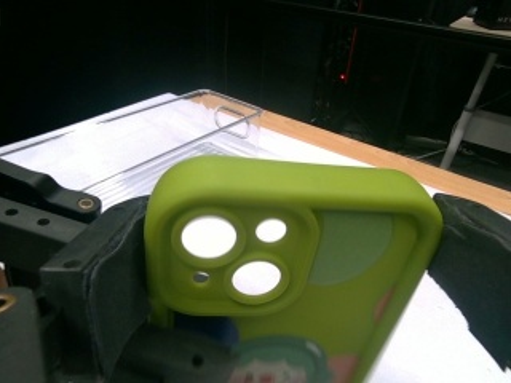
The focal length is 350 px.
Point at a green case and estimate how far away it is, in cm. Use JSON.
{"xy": [291, 246], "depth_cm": 8.0}
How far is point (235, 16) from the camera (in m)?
1.524
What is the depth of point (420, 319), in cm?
26.5
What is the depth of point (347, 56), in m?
1.889
